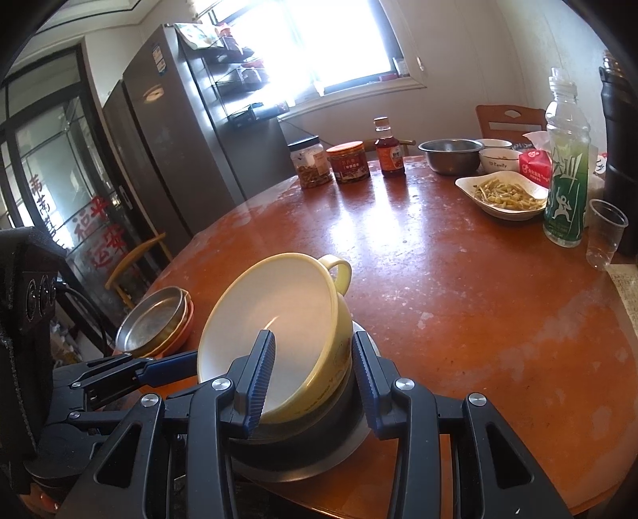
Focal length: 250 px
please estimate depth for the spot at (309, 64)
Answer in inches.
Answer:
43.9 in.
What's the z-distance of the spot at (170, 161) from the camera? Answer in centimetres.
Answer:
102.9 cm.
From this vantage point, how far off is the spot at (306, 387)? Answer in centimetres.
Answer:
9.9 cm.
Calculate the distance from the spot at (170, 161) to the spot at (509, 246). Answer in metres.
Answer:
1.387 m.
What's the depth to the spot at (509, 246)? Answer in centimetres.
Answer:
24.6 cm.
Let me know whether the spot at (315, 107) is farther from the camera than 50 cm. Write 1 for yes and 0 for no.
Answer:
1
